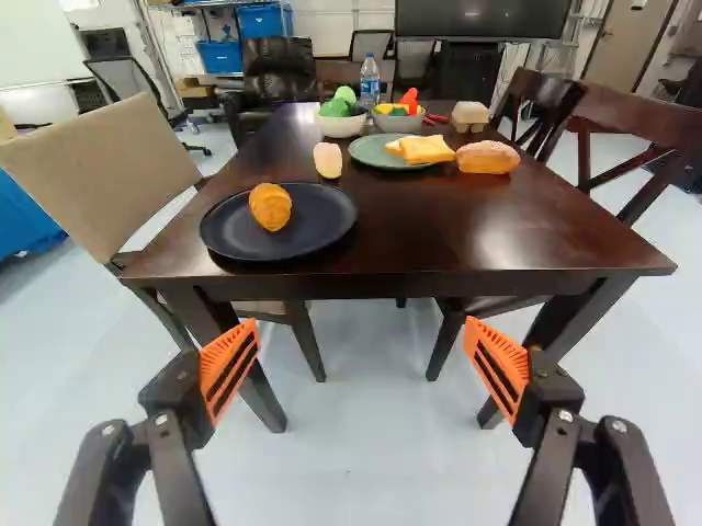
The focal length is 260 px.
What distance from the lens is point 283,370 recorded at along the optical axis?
37.18 inches

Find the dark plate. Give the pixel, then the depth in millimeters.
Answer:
(320, 221), 433 millimeters

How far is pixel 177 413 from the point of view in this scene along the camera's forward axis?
106mm

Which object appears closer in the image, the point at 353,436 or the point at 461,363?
the point at 353,436

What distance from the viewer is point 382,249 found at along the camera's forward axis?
385mm

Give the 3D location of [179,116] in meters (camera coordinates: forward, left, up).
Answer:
(2.441, 1.727, 1.478)

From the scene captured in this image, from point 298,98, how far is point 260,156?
7.623 ft

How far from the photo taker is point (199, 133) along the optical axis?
341.4 centimetres

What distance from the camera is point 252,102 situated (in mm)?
2559

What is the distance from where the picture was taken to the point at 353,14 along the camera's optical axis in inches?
120.67

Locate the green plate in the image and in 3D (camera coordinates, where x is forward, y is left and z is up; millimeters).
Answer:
[376,157], at (655, -38, 290)

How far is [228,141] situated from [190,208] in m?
3.319

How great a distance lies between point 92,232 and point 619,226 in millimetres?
1067

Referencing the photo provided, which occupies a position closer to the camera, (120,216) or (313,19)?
(120,216)

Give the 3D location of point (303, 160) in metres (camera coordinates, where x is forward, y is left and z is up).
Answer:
(0.666, 0.149, 0.286)

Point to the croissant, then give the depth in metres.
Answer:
(270, 207), 0.406 metres

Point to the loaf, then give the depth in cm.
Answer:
[487,159], 56.5 cm

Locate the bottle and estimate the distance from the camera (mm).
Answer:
[371,81], 775 mm

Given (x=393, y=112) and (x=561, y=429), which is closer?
(x=561, y=429)

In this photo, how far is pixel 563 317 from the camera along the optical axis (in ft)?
1.628

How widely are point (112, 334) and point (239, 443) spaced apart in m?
0.776

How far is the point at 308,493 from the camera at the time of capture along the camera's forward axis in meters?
0.696
